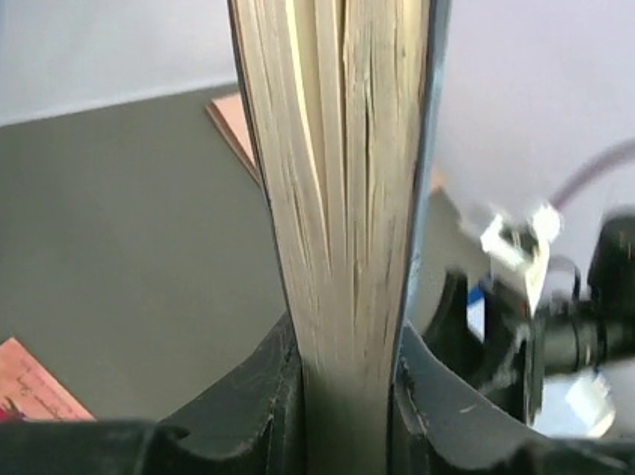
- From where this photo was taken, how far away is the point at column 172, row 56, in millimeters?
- approximately 704 millimeters
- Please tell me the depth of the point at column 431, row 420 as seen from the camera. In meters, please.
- approximately 0.079 meters
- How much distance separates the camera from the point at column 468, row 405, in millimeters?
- approximately 85 millimeters
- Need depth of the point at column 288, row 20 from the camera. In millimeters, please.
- approximately 76 millimeters
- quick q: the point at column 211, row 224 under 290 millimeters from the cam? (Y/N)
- N
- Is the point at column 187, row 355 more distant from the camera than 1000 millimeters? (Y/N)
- N
